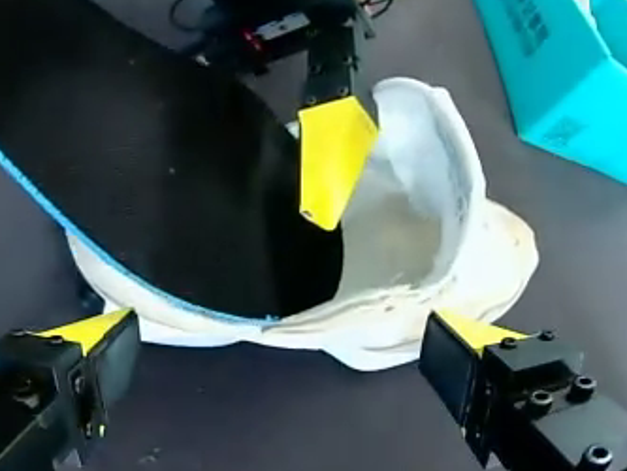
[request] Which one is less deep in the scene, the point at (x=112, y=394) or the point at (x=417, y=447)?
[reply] the point at (x=112, y=394)
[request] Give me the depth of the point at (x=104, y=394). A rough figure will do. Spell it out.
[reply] eight centimetres
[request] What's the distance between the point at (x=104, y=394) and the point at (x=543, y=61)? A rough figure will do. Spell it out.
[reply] forty-four centimetres
